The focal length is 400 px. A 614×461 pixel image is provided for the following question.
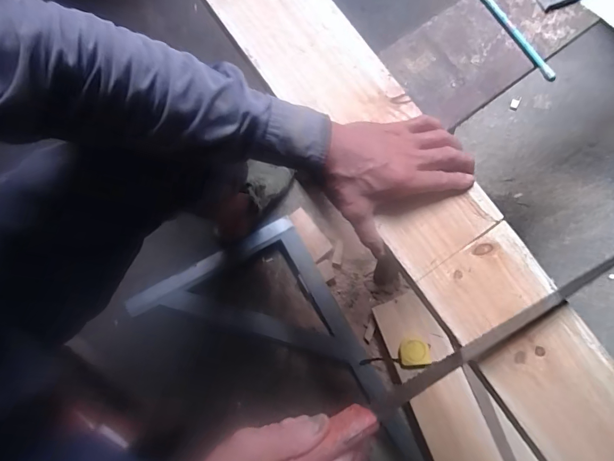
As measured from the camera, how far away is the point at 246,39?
46.8cm

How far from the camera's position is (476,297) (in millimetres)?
417

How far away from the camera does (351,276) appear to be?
2.945ft

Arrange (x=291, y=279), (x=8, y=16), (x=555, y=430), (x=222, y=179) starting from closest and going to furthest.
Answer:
1. (x=8, y=16)
2. (x=555, y=430)
3. (x=222, y=179)
4. (x=291, y=279)

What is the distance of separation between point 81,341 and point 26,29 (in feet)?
2.132

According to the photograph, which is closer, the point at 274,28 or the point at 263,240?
the point at 274,28

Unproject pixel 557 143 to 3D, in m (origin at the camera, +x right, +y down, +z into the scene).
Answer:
(0.628, -0.216, 1.004)

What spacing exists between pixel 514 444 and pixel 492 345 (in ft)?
1.751

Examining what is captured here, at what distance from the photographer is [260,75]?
1.520 feet

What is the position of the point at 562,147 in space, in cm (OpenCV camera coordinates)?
(63.7, -20.8, 100.2)

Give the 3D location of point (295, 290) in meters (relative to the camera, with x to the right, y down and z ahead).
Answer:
(-0.026, 0.132, 0.886)

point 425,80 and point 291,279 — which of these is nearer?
point 425,80

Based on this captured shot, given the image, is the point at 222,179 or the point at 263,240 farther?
the point at 263,240

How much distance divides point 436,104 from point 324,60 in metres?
0.144

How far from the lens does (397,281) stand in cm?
89.4

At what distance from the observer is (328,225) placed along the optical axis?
92.7 centimetres

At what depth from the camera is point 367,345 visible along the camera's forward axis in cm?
85.5

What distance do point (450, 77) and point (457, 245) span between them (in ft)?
0.714

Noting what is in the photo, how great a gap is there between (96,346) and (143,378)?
4.54 inches

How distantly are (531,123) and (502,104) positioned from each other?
88mm

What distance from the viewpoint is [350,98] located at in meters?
0.464

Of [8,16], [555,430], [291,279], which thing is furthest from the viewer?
[291,279]

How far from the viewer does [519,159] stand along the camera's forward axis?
3.287 ft
